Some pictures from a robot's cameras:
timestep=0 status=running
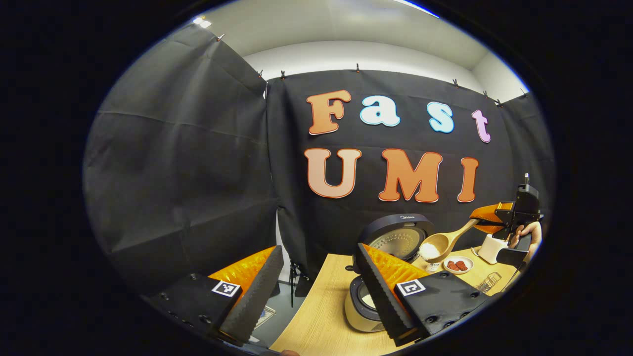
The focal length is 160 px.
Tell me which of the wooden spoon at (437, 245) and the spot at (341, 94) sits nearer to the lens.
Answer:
Closer: the wooden spoon at (437, 245)
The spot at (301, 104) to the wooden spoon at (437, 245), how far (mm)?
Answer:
The distance is about 1069 millimetres.
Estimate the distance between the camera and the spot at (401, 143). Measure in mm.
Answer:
The spot at (401, 143) sits about 765 millimetres away.
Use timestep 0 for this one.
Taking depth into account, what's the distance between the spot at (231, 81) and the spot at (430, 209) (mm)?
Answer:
roughly 1351 millimetres
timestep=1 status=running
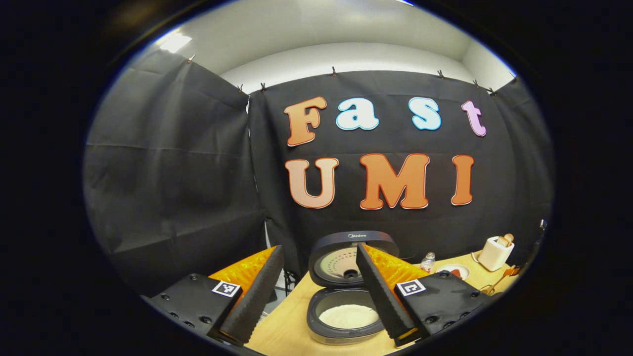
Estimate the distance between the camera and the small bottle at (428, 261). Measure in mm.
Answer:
About 454 millimetres from the camera.
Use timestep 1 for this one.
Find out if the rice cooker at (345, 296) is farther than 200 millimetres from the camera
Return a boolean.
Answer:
true
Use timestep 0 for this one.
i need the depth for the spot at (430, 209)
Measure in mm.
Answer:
723 millimetres from the camera.
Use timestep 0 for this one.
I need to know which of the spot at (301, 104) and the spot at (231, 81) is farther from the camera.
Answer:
My answer is the spot at (301, 104).
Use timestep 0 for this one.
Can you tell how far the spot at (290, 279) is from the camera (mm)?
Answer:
Maybe 1173 millimetres.
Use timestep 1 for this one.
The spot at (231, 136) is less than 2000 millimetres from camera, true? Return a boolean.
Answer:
true
